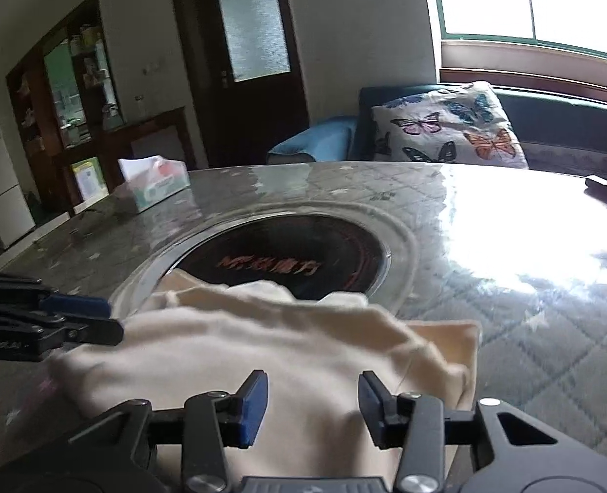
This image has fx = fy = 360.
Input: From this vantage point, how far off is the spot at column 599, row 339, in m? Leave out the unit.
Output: 0.19
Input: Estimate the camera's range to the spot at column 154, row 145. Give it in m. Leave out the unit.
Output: 2.62
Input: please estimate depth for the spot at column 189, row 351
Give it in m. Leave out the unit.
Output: 0.23
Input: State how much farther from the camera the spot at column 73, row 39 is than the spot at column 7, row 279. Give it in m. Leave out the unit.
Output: 2.30
